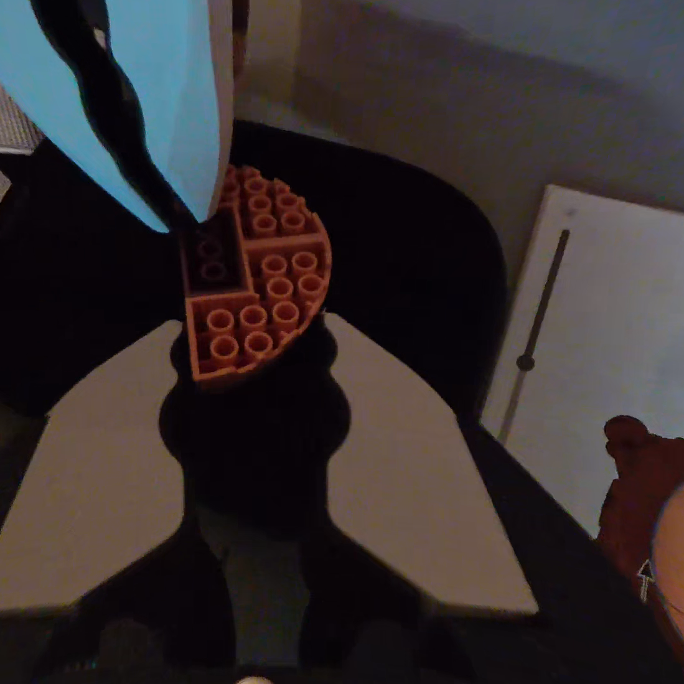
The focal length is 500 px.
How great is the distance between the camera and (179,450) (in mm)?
145

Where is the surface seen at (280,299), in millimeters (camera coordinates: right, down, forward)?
(-17, -10, 125)

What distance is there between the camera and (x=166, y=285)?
161mm

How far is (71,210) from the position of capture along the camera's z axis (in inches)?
6.73

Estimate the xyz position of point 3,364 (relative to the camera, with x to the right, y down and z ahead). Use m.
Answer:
(-0.117, 0.008, 0.154)

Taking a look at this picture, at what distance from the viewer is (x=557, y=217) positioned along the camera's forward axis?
18.0cm

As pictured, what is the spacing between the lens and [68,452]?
0.252ft

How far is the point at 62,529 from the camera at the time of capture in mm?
64

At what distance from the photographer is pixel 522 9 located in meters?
0.21

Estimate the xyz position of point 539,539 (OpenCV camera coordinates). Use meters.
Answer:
(0.026, 0.028, 0.075)

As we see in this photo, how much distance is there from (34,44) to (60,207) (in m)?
0.07

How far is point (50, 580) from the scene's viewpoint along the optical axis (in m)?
0.06

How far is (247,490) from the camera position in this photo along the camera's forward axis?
0.14 m

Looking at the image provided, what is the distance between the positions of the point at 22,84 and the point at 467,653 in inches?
5.87
